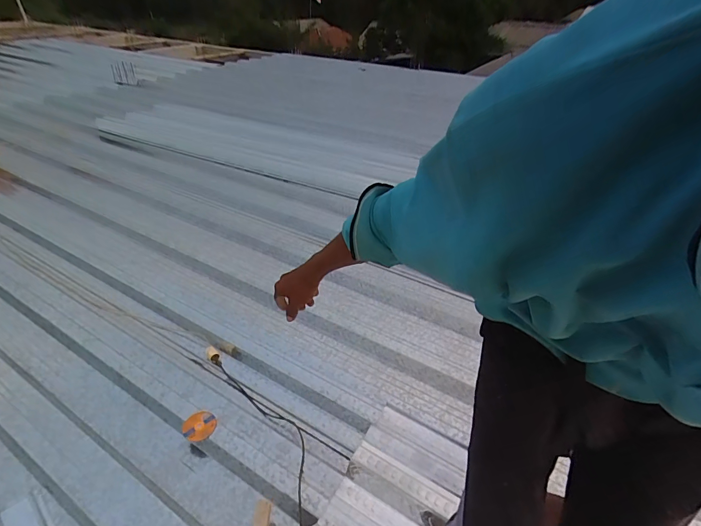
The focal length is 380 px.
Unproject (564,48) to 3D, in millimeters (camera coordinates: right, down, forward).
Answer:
(114, -115, 202)

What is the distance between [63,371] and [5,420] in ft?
0.94

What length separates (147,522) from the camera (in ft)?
3.45

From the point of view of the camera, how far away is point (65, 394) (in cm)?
142.3

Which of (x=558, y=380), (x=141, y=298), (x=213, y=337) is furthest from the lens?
(x=141, y=298)

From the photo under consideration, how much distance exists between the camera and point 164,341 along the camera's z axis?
5.285ft

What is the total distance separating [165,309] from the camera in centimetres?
176.2

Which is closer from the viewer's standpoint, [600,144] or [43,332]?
[600,144]

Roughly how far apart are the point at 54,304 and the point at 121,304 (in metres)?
0.33

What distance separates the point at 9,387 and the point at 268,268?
114.5 cm

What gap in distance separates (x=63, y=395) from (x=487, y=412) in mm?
1557

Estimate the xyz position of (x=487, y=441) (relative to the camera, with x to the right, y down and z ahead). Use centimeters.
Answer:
(21.4, 27.9, 59.0)

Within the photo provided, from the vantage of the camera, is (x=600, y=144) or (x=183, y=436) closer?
(x=600, y=144)

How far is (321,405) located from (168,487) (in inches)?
20.52

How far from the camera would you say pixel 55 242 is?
233.7 centimetres

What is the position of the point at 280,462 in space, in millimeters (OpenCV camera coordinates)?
(-217, 616, 1166)

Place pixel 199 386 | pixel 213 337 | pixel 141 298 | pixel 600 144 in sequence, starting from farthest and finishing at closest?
pixel 141 298
pixel 213 337
pixel 199 386
pixel 600 144

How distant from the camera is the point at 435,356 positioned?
1531 mm

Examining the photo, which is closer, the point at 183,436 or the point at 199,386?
the point at 183,436

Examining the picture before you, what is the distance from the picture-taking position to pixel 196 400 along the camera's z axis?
4.429 feet

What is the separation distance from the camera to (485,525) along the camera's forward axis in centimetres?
56.8

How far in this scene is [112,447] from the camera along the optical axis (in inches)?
48.77

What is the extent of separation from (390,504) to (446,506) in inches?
6.14
